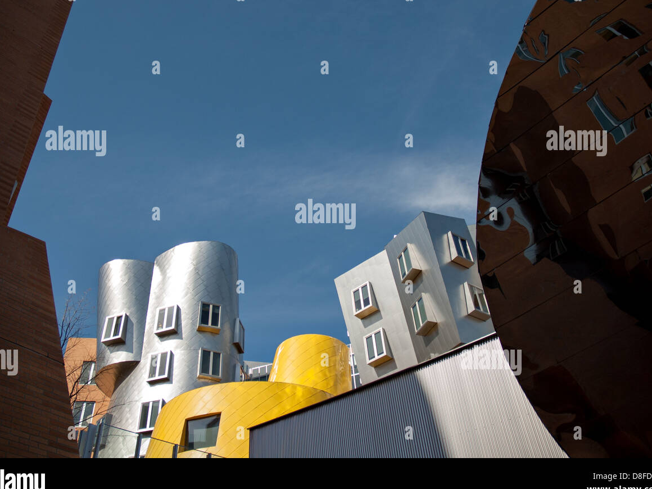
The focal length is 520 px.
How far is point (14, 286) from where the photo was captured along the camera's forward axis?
845 centimetres

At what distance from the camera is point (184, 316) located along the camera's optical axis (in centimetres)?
3343

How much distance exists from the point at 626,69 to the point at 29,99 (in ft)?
37.3

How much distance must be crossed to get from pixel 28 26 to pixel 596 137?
12.2m

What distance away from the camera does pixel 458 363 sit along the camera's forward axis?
14921 mm

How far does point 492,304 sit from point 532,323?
799mm

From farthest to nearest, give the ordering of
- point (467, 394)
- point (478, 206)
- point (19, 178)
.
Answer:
point (467, 394)
point (19, 178)
point (478, 206)

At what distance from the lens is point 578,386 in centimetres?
952

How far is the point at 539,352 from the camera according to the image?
974 cm

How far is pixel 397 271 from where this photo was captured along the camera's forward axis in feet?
103

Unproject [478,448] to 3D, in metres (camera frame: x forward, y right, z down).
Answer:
(13.76, 4.03, 5.42)

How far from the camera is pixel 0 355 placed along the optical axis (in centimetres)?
754

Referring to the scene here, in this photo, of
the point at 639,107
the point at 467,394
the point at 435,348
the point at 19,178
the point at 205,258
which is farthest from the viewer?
the point at 205,258

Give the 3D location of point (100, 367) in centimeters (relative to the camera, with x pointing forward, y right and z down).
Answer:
(3458, -1504, 821)

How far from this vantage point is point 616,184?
8.61 metres

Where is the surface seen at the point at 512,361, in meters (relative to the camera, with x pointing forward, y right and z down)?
(9.85, 3.54, 2.23)

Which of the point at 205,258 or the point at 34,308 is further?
the point at 205,258

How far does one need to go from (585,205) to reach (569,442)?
14.8 feet

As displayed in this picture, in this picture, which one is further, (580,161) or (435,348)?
(435,348)

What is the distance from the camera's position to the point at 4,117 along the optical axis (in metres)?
10.1

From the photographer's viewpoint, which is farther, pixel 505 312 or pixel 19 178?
pixel 19 178

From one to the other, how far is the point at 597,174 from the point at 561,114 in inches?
46.6

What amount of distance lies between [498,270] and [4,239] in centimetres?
880
